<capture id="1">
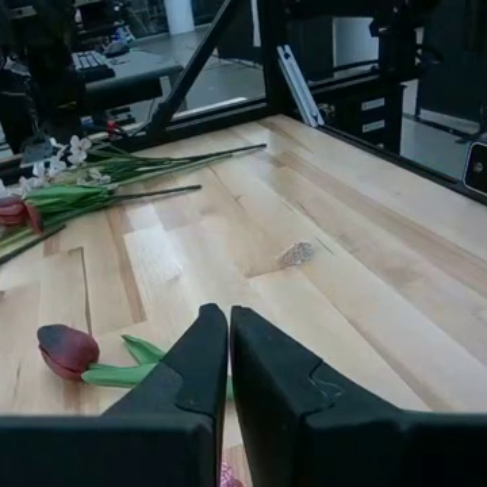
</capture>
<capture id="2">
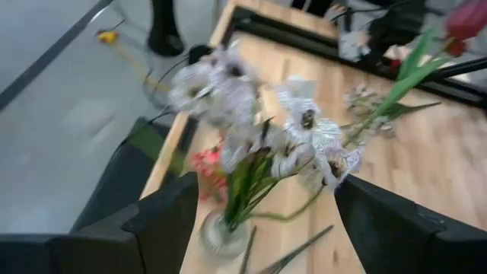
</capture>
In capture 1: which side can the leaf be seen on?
Left
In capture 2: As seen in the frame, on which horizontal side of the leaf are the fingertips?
Left
